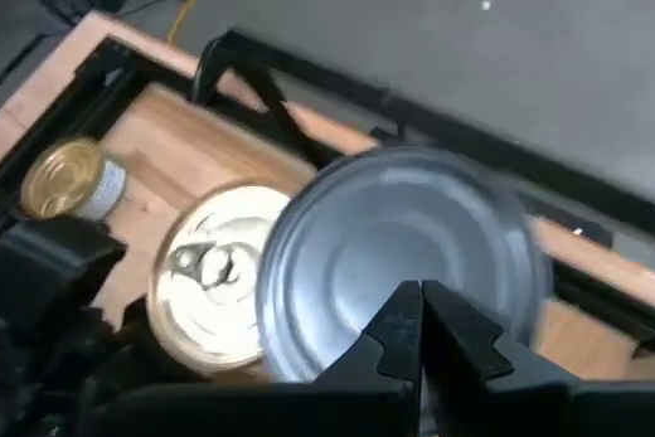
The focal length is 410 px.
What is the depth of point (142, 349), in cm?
21.5
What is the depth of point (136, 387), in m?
0.20
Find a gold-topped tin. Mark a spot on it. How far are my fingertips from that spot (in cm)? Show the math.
Where the fingertips would meet: at (424, 297), depth ~ 10.9 cm
Gold-topped tin: at (73, 183), depth ~ 37.2 cm
Ahead = object depth - fingertip depth = 37.2 - 10.9 = 26.3 cm
Right of the fingertips ~ -29.7 cm
Down from the fingertips ~ -5.9 cm
Distance = sqrt(ahead**2 + right**2 + down**2) = sqrt(26.3**2 + (-29.7)**2 + (-5.9)**2) = 40.1 cm
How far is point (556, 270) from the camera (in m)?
0.26
